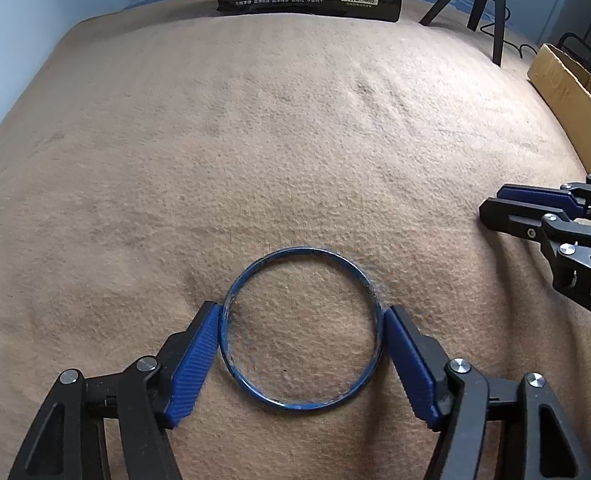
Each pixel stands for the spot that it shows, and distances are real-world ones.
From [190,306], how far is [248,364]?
0.036 metres

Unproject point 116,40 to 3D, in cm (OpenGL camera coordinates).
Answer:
(-23.5, 25.8, -24.8)

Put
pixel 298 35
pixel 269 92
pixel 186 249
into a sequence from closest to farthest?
pixel 186 249 → pixel 269 92 → pixel 298 35

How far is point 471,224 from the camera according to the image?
0.449 feet

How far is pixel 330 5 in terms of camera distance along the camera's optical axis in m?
0.262

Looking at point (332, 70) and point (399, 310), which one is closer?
point (399, 310)

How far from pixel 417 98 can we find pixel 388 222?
0.122 metres

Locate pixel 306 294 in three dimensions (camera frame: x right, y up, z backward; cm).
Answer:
(0.5, -2.3, -12.1)

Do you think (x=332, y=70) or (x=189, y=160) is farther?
(x=332, y=70)

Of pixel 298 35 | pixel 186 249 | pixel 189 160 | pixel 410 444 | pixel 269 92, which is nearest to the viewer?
pixel 410 444

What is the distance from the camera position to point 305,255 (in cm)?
12.9

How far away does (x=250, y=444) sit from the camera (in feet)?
0.304

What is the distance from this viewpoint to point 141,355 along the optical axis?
0.106 meters

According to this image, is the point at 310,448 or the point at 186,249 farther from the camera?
the point at 186,249

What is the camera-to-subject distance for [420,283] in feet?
0.403

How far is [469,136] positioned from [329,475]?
22.2 cm

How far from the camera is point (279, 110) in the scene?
0.569ft

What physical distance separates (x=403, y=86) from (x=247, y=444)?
253mm

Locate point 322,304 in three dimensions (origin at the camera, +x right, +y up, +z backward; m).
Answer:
(0.011, -0.027, -0.120)

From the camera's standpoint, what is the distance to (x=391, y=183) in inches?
5.83

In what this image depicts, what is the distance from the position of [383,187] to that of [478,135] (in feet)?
0.347

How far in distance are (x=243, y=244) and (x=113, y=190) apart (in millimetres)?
90

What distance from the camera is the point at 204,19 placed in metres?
0.259
